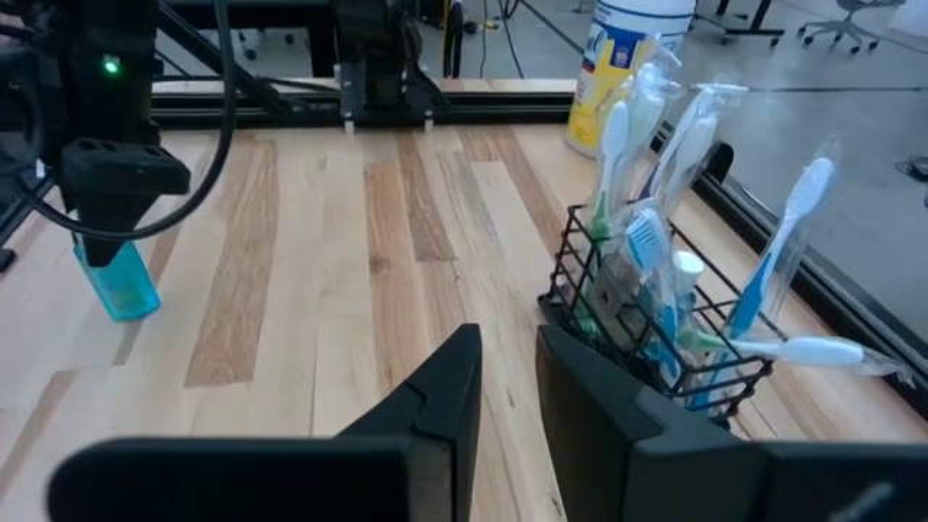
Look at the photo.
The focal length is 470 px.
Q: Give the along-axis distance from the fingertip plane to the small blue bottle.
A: 9 inches.
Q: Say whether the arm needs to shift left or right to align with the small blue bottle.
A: Left.
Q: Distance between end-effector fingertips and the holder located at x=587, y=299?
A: 10 inches.
